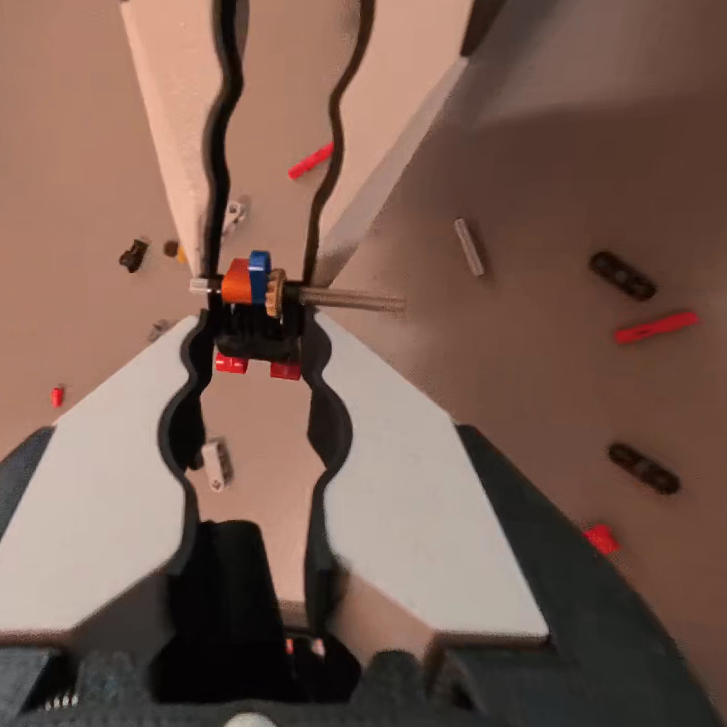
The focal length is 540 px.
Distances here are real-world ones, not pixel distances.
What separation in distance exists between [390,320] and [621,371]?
3.35 inches

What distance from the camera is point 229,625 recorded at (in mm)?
79

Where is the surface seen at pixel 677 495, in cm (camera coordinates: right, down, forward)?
(10.5, 4.7, 21.9)

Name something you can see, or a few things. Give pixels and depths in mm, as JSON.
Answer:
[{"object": "small assembly", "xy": [239, 285], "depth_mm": 133}, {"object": "grey axle", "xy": [358, 301], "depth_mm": 139}]

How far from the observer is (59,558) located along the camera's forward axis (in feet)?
0.209

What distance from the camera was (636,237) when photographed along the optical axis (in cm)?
21.7

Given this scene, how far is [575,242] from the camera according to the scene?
22.1 cm

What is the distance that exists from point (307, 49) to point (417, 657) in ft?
0.805

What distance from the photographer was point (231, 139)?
248mm

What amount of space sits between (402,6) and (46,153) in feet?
0.805

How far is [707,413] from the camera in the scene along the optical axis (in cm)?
21.6

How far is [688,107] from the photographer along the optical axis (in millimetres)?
212

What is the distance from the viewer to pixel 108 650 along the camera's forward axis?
0.180ft

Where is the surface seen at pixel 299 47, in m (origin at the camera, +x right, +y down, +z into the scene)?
(-0.031, -0.138, 0.239)
